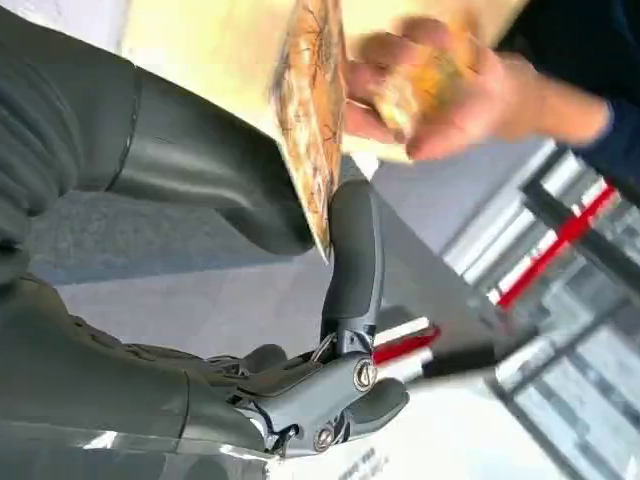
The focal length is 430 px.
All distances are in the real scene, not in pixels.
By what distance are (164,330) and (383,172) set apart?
1.300m

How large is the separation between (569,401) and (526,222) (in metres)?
1.544

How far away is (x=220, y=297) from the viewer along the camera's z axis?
213.7 cm

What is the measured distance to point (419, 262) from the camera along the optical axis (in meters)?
1.318

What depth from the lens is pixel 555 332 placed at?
350.6cm

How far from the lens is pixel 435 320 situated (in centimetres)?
122.7

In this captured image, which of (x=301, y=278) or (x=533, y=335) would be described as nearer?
(x=533, y=335)

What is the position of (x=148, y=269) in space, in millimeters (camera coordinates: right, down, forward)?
(-669, 116, 1703)

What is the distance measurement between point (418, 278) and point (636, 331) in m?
2.812

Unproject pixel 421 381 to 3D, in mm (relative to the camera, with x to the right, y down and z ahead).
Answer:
(268, 373, 1128)

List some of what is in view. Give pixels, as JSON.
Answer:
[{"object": "card", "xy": [310, 119]}]

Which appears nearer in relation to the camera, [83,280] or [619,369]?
[83,280]

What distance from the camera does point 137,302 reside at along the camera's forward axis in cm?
179.4

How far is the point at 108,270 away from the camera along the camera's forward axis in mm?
1576

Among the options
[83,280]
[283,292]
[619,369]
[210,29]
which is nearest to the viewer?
[210,29]

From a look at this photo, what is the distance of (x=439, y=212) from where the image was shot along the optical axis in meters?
2.975

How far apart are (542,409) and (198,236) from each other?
3340mm

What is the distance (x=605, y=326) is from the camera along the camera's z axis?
3240 millimetres
